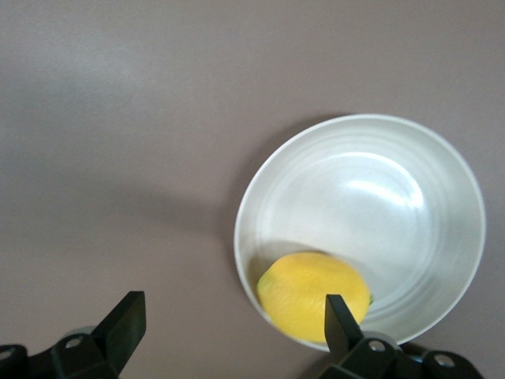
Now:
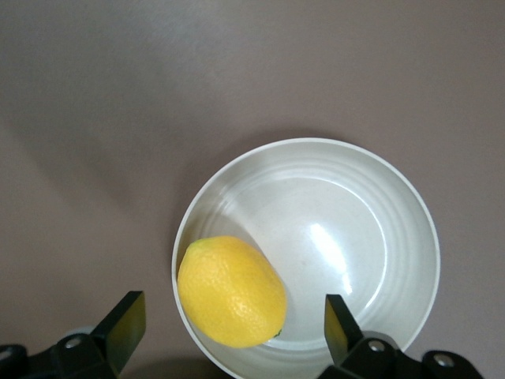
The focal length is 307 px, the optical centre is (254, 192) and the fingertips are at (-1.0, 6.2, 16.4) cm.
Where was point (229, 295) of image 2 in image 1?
[311, 306]
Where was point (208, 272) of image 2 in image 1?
[284, 298]
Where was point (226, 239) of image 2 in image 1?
[279, 264]
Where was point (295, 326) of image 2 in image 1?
[382, 282]
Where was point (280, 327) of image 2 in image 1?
[368, 297]
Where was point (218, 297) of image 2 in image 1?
[304, 312]
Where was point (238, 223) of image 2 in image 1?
[280, 240]
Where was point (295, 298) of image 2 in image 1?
[366, 262]
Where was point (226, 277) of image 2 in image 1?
[299, 294]
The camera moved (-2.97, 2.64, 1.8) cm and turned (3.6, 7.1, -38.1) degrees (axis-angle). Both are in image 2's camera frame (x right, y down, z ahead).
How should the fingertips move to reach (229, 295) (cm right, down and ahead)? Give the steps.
In image 1: (311, 306)
Lens distortion: small
With the camera's turn undone = (311, 306) rotated by (-3.6, -7.1, 38.1) degrees = (185, 326)
Disparity in x = 185 - 229 = -44 px
Pixels from centre = 185 - 254 = -69 px
Depth = (focal length * move right - pixels from centre * move ahead) / disparity = (307 * (-2.97) - (-69) * 1.8) / (-44) = (-911.79 - (-124.2)) / (-44) = -787.59 / (-44) = 17.9 cm
Right of the camera = (x - centre x) * depth / focal length = (229 - 254) * 17.9 / 307 = -1.5 cm
Down from the camera = (y - centre y) * depth / focal length = (295 - 192) * 17.9 / 307 = 6.0 cm
From the fingertips = (right, down, depth) - fingertips = (-1.5, 6.0, 17.9) - (-1.0, 6.2, 16.4) = (-0.5, -0.2, 1.5) cm
Would closing now pinch that exact spot? maybe
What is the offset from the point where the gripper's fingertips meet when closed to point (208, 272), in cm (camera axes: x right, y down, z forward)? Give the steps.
In image 1: (284, 298)
Lens distortion: small
With the camera's turn undone = (284, 298) rotated by (-3.6, -7.1, 38.1) degrees = (168, 303)
Disparity in x = 168 - 208 = -40 px
Pixels from centre = 168 - 254 = -86 px
Depth = (focal length * move right - pixels from centre * move ahead) / disparity = (307 * (-2.97) - (-86) * 1.8) / (-40) = (-911.79 - (-154.8)) / (-40) = -756.99 / (-40) = 18.9 cm
Right of the camera = (x - centre x) * depth / focal length = (208 - 254) * 18.9 / 307 = -2.8 cm
Down from the camera = (y - centre y) * depth / focal length = (272 - 192) * 18.9 / 307 = 4.9 cm
From the fingertips = (right, down, depth) - fingertips = (-2.8, 4.9, 18.9) - (-1.0, 6.2, 16.4) = (-1.8, -1.3, 2.5) cm
Would closing now pinch that exact spot? no
